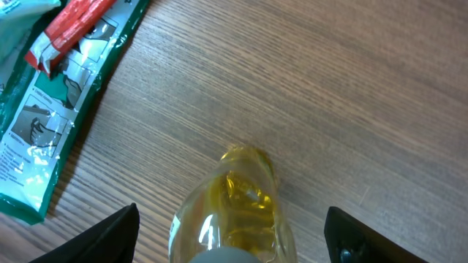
**Would moving the green packet left or right bring it to the horizontal centre of the image?**
right

**From the package at (82, 13), in which camera directions and by how much does the green packet at (44, 103) lie? Left/right, up/down, forward/back please. Report lengths in inches. Count right and up and forward as positive.**
(-1.8, -2.8, +0.7)

